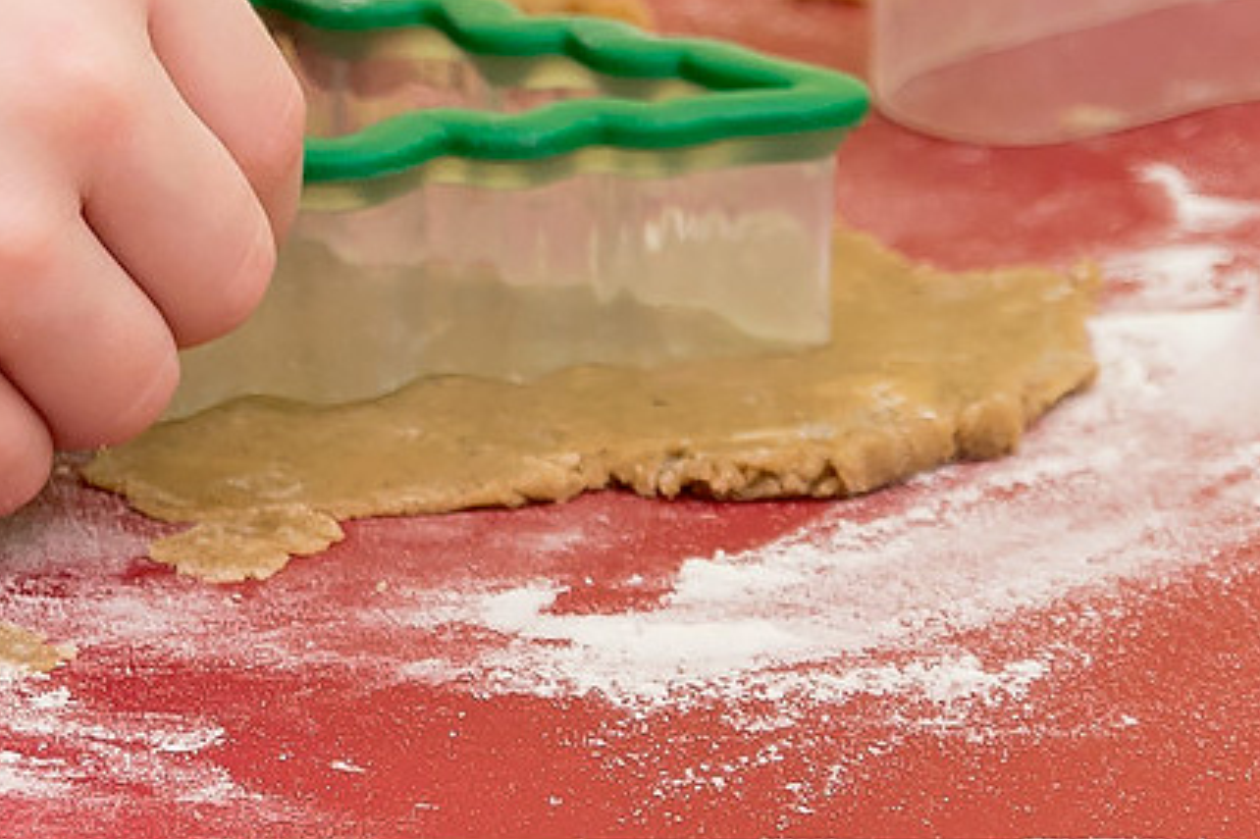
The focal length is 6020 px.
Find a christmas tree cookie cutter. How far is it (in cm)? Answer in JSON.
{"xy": [528, 198], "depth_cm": 57.2}
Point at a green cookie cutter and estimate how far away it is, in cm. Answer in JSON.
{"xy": [566, 122], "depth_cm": 56.6}
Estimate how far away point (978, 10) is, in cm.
65.8
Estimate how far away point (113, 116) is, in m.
0.51
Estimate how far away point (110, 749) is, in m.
0.49
